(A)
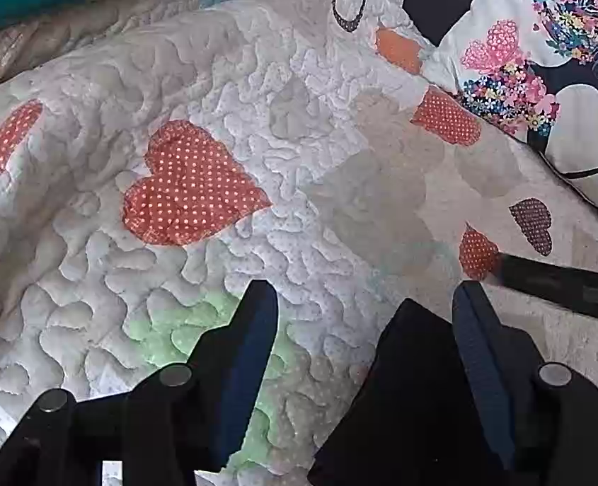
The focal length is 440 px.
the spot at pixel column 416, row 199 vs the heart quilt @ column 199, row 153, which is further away spot at pixel column 416, row 199
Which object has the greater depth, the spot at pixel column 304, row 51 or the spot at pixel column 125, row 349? spot at pixel column 304, row 51
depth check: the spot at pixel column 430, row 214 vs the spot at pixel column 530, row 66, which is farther spot at pixel column 530, row 66
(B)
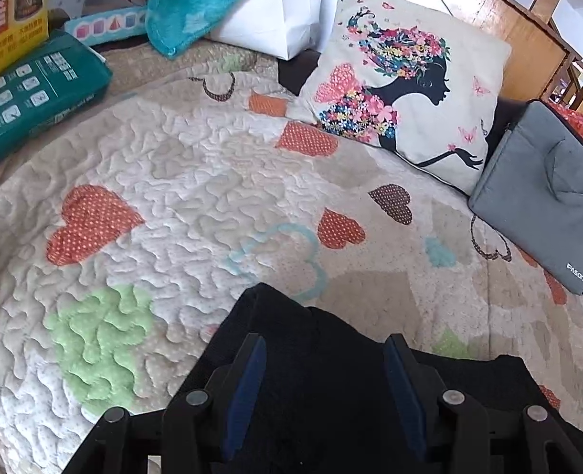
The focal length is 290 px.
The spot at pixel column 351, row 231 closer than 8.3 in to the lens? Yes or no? no
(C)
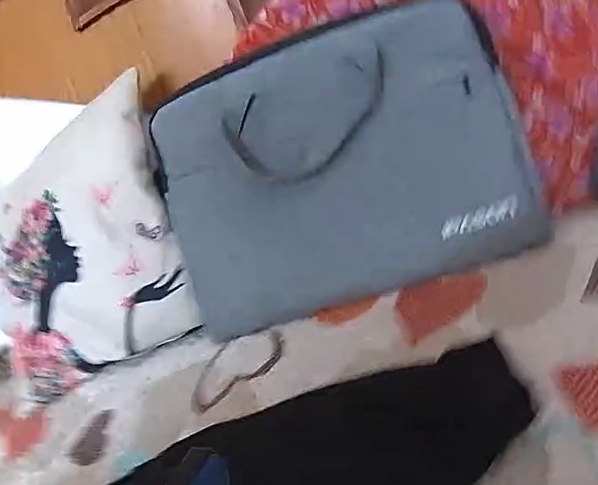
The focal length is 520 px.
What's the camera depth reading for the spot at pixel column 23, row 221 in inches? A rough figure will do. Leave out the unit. 26
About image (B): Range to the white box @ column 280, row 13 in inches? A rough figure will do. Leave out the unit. 18
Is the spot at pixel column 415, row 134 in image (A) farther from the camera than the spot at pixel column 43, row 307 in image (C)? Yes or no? no
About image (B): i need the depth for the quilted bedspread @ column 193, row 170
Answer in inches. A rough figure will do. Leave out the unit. 12
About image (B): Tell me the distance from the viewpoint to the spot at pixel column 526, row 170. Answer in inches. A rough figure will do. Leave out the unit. 16
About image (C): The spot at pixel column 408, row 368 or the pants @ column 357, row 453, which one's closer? pants @ column 357, row 453
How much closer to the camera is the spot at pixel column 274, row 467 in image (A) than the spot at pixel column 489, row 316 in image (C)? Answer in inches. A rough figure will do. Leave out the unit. 7
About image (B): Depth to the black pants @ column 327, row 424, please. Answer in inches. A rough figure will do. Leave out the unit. 5
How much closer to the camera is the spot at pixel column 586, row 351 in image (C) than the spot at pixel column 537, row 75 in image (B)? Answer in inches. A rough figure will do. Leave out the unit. 5
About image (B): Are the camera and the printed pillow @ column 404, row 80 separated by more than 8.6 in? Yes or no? yes
